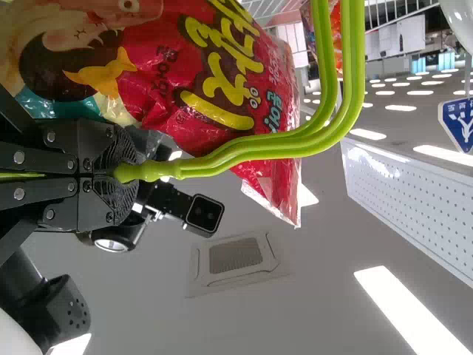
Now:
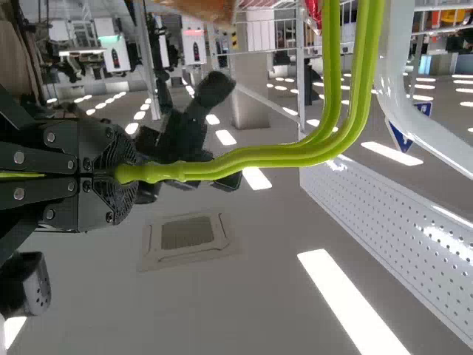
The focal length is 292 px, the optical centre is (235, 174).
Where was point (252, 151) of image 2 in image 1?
moved
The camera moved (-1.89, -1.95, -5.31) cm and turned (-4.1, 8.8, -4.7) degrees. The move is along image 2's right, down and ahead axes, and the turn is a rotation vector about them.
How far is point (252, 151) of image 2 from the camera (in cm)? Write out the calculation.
Match in image 1: it moved, so can't triangulate
Estimated depth ≈ 16.1 cm
